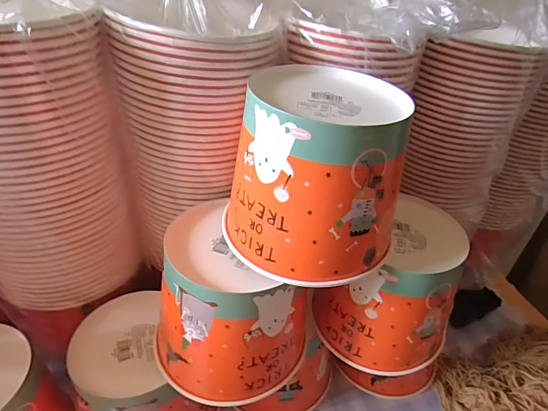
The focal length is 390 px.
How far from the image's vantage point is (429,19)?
1.033ft

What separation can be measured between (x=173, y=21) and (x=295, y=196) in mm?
216

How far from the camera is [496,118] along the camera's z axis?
0.43 meters

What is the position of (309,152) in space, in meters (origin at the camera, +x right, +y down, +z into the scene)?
(0.025, -0.037, 0.272)

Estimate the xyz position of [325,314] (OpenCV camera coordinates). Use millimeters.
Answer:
(57, 120, 424)

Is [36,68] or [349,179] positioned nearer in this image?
[349,179]

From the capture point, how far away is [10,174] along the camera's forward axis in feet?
1.14

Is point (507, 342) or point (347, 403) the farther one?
point (507, 342)

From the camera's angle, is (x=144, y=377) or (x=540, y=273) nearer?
(x=144, y=377)

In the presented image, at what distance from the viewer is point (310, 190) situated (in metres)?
0.28

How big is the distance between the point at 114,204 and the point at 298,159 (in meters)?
0.26

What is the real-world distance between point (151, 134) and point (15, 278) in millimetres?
210

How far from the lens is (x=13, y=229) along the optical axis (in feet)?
1.22

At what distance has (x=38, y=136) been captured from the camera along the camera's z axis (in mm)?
342

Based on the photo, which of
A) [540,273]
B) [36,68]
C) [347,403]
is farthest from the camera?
[540,273]

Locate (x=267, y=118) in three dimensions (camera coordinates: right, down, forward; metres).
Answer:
(-0.004, -0.060, 0.272)

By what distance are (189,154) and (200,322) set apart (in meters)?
0.16

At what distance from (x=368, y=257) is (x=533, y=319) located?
1.697ft

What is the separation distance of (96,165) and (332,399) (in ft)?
1.36

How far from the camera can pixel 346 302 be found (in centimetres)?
39.3

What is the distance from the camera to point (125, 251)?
474 mm

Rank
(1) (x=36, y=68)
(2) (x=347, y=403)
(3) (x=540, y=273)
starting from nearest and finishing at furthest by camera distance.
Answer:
(1) (x=36, y=68), (2) (x=347, y=403), (3) (x=540, y=273)

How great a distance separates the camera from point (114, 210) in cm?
44.0
